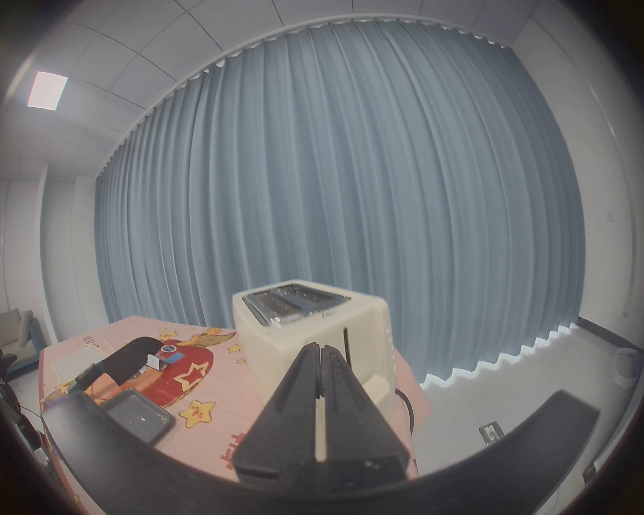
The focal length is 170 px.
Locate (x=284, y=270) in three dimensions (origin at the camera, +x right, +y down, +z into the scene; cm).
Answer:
(-20.7, 7.2, 95.2)

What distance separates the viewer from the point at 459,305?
31.80 inches

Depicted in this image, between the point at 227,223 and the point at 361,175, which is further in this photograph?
the point at 227,223

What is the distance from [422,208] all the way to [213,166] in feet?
4.237

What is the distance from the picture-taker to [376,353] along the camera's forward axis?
13.9 cm

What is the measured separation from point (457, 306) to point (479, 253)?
31.9 centimetres

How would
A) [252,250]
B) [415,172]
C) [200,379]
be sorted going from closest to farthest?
[200,379] < [415,172] < [252,250]

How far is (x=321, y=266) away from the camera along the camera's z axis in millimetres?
921

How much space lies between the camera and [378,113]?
772 millimetres

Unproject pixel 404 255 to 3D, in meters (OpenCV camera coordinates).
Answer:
(0.424, -0.011, 0.849)

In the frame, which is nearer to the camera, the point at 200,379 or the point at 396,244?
the point at 200,379

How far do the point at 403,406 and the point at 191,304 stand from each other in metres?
1.457

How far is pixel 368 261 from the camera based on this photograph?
2.954ft

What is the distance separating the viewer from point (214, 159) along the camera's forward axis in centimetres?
95.8

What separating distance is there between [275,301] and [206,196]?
1198 millimetres

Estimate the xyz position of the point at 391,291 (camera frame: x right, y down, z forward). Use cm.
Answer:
(36.0, 17.4, 86.4)

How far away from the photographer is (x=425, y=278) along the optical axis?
0.827 m

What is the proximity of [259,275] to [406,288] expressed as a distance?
2.713ft

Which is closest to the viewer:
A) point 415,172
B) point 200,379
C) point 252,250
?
point 200,379

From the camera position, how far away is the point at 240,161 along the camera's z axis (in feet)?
3.051

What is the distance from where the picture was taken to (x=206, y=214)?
3.403ft

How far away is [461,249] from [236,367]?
104.7 cm

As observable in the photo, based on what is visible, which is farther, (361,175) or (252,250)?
(252,250)
